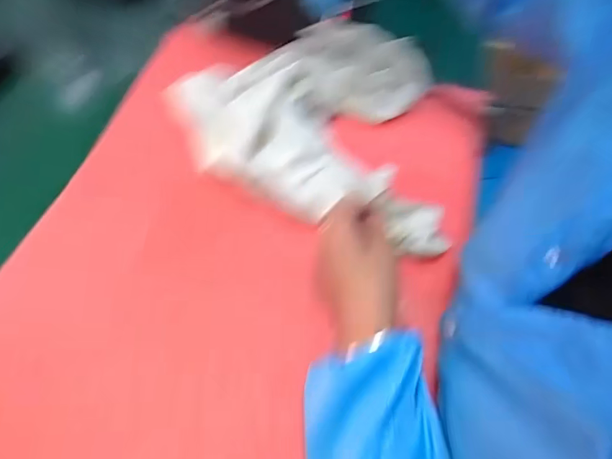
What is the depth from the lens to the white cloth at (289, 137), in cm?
51.2
